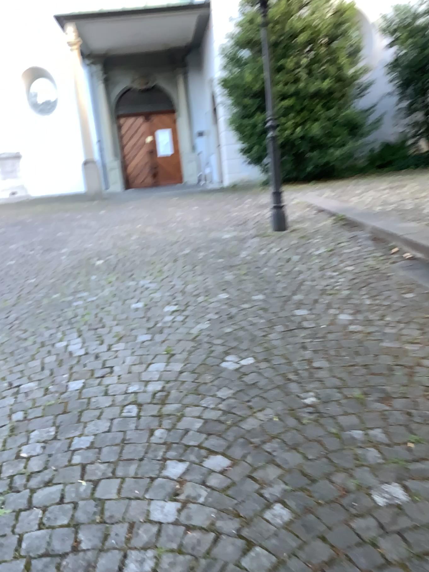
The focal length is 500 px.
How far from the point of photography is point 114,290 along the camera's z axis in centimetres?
416

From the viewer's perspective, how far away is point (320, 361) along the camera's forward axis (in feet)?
8.82

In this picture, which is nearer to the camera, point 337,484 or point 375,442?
point 337,484

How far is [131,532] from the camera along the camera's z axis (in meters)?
1.67

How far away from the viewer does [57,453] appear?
6.92 ft

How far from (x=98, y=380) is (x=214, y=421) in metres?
0.77

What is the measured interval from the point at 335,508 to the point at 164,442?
755mm

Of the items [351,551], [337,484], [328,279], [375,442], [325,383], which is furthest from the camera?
[328,279]

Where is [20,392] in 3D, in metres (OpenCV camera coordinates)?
(-1.03, 0.56, 2.66)

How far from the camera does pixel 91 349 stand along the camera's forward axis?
10.1 feet

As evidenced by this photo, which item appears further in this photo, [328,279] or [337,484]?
[328,279]

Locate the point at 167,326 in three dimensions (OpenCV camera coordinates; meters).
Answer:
(-0.31, 0.27, 3.31)

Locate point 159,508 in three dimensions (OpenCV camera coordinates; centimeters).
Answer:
(-19, 77, 176)

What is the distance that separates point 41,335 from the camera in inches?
133

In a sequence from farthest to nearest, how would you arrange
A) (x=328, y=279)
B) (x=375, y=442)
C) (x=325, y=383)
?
(x=328, y=279), (x=325, y=383), (x=375, y=442)

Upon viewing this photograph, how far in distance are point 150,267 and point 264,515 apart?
3.31 metres

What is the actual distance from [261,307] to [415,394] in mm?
1407

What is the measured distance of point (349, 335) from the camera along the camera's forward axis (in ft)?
9.73

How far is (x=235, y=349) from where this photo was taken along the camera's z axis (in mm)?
2902

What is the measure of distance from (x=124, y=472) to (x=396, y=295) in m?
2.35

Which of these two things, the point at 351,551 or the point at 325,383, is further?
the point at 325,383

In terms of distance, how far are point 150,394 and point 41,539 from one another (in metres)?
0.91

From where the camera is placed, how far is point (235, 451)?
2.02 meters
